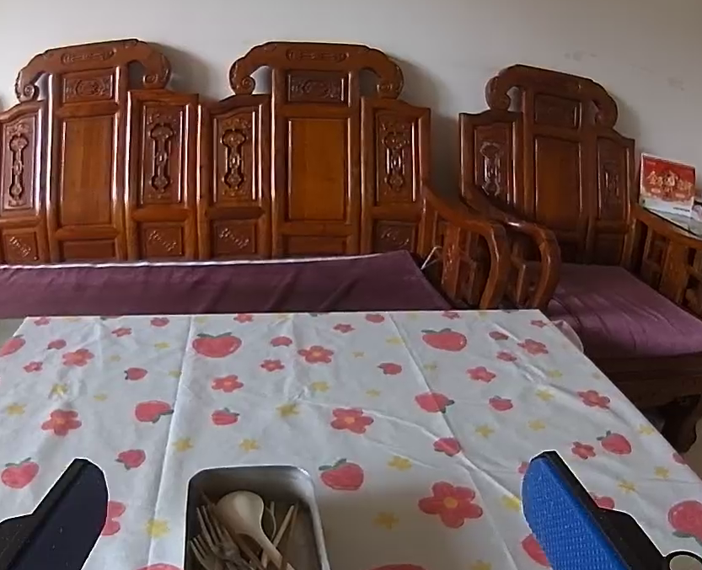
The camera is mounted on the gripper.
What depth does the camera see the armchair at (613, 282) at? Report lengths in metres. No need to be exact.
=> 1.5
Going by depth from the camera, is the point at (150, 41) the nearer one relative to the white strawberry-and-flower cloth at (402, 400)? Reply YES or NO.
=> NO.
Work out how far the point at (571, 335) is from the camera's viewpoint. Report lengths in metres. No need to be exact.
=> 1.1
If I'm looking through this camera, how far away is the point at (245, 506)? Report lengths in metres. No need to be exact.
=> 0.5
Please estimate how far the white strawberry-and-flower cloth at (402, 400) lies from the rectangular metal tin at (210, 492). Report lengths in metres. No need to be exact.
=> 0.3
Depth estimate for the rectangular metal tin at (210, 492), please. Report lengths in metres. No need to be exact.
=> 0.5
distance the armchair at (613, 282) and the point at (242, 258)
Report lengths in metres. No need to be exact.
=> 1.2
